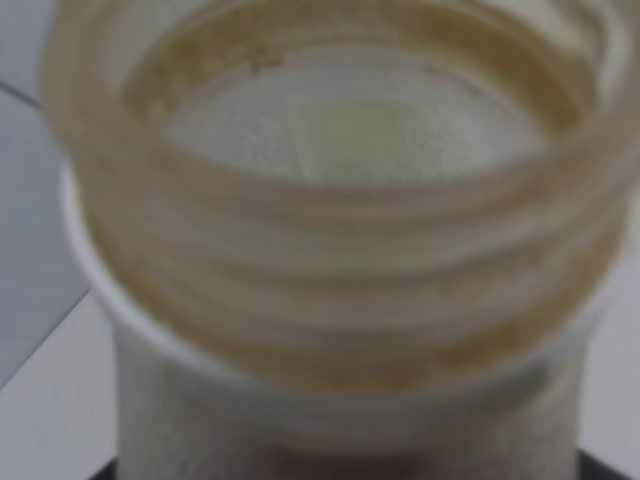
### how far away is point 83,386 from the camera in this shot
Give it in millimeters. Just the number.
397

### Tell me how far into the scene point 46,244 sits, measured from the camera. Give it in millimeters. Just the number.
448

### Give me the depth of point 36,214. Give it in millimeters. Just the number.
426

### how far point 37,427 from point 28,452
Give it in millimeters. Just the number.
16

